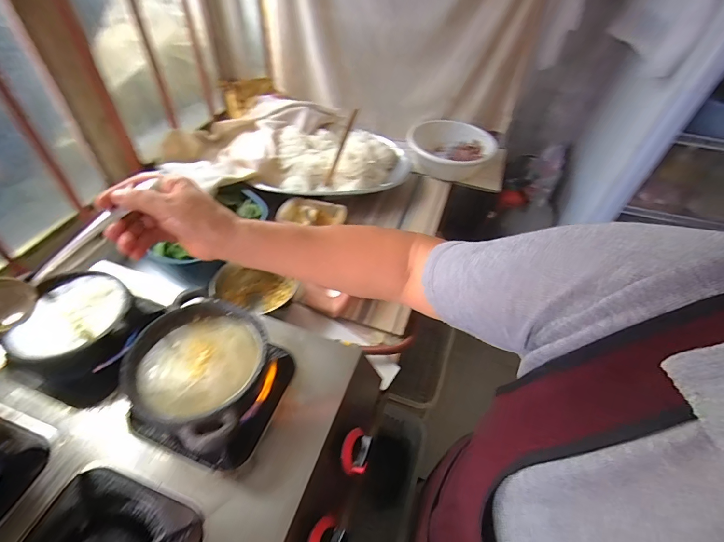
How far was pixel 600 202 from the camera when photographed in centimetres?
123.8

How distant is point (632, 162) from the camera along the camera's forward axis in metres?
1.120

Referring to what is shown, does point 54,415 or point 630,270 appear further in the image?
point 54,415

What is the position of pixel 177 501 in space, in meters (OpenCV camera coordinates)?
(-0.216, 0.270, 0.419)

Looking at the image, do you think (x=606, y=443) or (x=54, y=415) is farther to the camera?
(x=54, y=415)

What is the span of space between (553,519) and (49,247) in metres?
0.903

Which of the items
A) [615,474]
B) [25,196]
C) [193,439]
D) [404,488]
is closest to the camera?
[615,474]

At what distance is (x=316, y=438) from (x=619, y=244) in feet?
1.408

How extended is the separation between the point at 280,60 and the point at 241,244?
1.078 metres

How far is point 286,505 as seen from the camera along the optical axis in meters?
0.439

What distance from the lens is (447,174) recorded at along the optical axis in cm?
103.3

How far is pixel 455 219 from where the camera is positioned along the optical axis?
1301 mm

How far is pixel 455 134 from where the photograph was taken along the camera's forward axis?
1.139m

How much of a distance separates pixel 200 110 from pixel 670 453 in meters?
1.136

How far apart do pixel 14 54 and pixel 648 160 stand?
152.3cm

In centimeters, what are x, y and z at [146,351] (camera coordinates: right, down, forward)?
(-27.7, 10.3, 45.7)

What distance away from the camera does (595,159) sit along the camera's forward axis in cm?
118.2

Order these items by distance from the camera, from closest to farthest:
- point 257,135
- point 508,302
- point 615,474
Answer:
point 615,474 → point 508,302 → point 257,135

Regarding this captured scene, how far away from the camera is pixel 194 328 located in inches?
19.17

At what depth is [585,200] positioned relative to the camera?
125.9 cm

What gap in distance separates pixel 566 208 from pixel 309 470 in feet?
4.149

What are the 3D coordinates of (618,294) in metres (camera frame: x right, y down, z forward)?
(0.140, 0.013, 0.196)

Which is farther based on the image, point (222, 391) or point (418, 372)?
point (418, 372)
